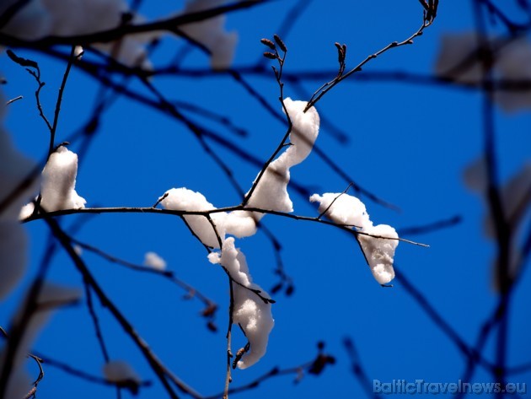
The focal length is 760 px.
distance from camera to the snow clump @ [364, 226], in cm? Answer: 74cm, roughly.
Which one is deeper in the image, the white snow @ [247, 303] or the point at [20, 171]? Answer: The farther one is the white snow @ [247, 303].
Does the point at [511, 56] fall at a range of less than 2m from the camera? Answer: Yes
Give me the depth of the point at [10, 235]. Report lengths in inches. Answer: Somewhere near 24in.
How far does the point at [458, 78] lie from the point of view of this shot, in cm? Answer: 73cm, roughly.
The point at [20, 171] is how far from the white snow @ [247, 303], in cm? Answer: My estimate is 25cm.
